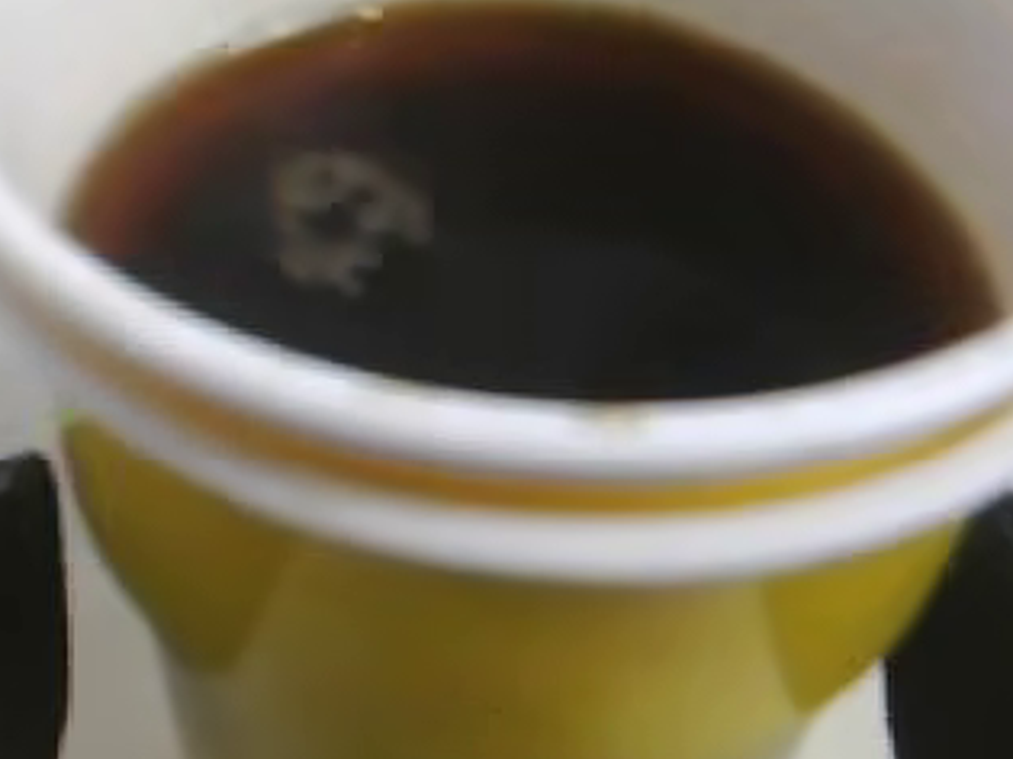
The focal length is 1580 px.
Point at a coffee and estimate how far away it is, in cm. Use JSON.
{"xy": [545, 201], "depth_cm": 11.0}
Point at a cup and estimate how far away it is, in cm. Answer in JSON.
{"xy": [503, 654], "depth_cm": 7.6}
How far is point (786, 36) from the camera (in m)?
0.115
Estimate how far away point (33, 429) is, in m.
0.171
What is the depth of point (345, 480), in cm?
6.9
